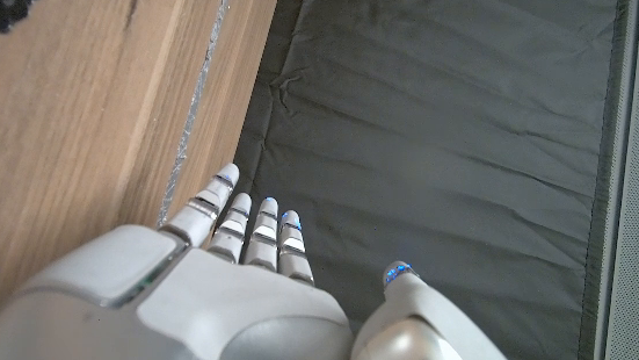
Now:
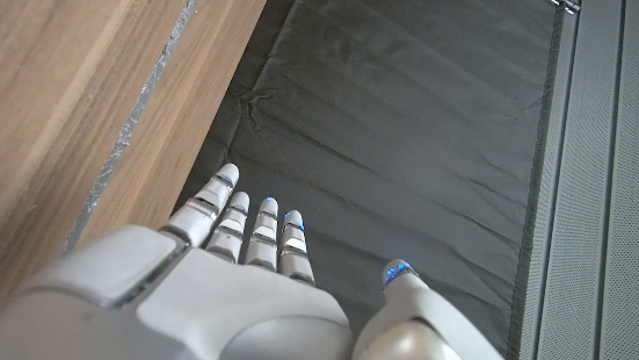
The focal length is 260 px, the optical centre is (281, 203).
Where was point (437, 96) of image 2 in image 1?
[483, 44]
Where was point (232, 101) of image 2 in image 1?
[262, 90]
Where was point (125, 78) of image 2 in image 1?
[178, 93]
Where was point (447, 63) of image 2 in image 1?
[492, 3]
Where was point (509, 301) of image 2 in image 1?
[582, 260]
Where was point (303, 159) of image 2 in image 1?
[341, 138]
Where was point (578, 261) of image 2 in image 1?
out of view
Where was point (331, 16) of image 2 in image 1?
out of view
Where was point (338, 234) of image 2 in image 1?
[385, 210]
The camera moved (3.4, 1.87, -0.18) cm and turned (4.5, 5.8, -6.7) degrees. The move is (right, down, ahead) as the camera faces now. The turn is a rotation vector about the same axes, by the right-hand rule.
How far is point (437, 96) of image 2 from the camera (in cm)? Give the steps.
Same point in image 1: (483, 44)
Lens distortion: small, but non-square pixels can throw off triangulation
Depth ~ 68.7 cm
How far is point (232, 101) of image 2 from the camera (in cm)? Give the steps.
Same point in image 1: (262, 90)
Lens distortion: small, but non-square pixels can throw off triangulation
Depth ~ 57.0 cm
